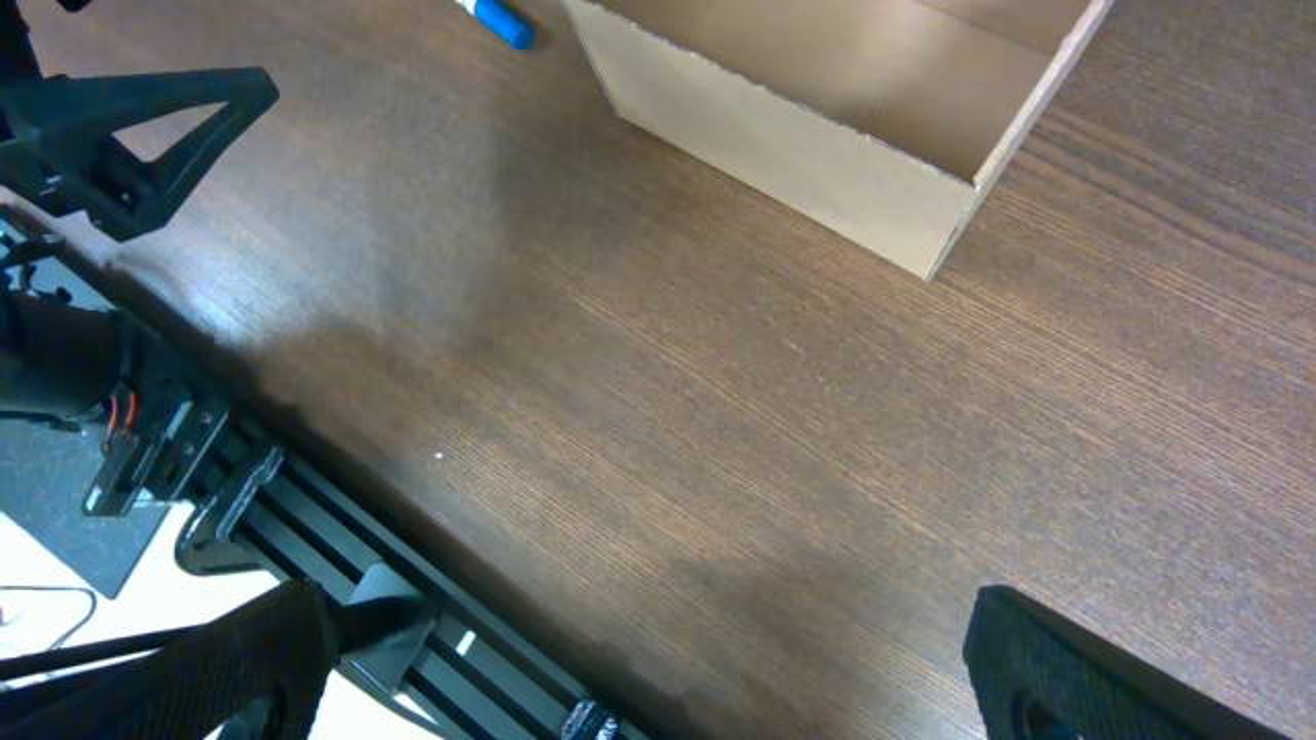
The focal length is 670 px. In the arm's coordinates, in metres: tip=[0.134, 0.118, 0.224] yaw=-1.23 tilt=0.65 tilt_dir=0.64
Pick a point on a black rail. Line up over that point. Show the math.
Black rail: at (471, 693)
Going straight down, the gripper lands at: (762, 530)
Error right in the picture ≈ -0.142 m
Error up in the picture ≈ -0.080 m
Picture right, in the arm's axes = (cos(yaw), sin(yaw)) = (cos(-1.23), sin(-1.23)) = (0.334, -0.942)
Picture up, in the arm's axes = (-sin(yaw), cos(yaw)) = (0.942, 0.334)
Move = error right · picture right + error up · picture up = -0.142 · (0.334, -0.942) + (-0.080) · (0.942, 0.334) = (-0.123, 0.107) m
Goal = tip + move = (0.134, 0.118) + (-0.123, 0.107) = (0.011, 0.225) m
Length of the move = √((-0.123)² + 0.107²) = 0.163 m
Lined up to begin with (within 0.02 m)? 0.163 ≥ 0.02, so no
